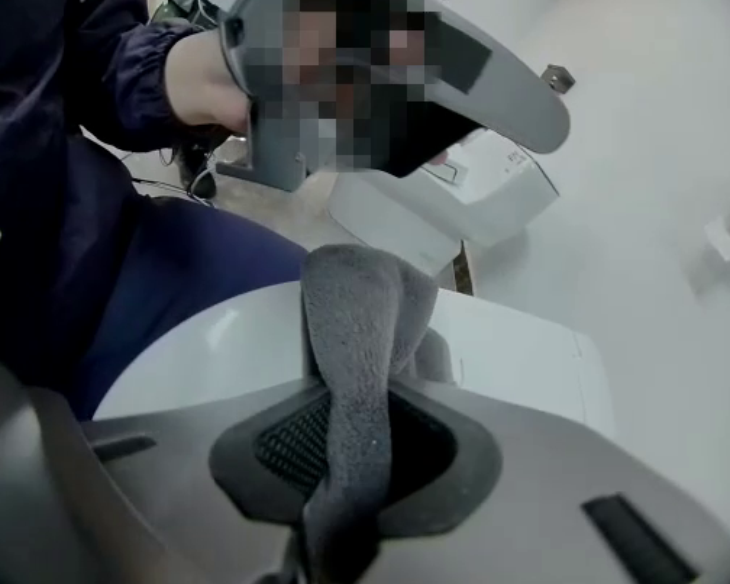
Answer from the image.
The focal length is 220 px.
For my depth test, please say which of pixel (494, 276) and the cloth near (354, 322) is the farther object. pixel (494, 276)
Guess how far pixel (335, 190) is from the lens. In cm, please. 79.2 centimetres
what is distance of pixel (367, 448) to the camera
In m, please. 0.083 metres
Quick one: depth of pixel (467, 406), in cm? 7.4 centimetres
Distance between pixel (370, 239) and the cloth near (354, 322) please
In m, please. 0.781 metres
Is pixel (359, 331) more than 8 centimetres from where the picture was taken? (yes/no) yes
